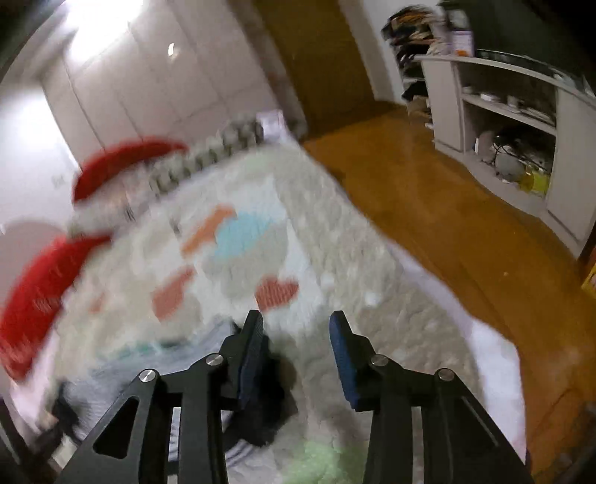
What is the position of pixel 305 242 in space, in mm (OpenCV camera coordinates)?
(12, -17, 260)

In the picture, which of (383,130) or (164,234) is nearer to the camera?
(164,234)

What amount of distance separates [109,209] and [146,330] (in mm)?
621

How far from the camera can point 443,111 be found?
0.93 m

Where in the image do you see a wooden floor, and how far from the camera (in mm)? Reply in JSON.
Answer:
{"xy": [447, 223], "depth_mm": 859}

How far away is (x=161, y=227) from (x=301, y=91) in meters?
2.43

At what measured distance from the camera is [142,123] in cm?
152.4

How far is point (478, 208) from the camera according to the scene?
82.5cm

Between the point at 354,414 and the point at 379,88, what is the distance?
306.0cm

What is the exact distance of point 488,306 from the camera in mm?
569

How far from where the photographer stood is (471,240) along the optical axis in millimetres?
754

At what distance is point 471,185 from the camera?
933 mm

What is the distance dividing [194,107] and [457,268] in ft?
7.30

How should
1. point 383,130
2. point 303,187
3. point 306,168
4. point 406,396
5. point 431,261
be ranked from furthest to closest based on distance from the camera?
point 383,130 → point 431,261 → point 306,168 → point 303,187 → point 406,396

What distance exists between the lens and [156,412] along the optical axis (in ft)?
0.17

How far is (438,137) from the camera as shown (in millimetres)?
1120

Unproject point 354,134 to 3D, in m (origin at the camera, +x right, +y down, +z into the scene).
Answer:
(0.554, -1.122, 1.848)

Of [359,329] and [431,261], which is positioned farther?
[431,261]
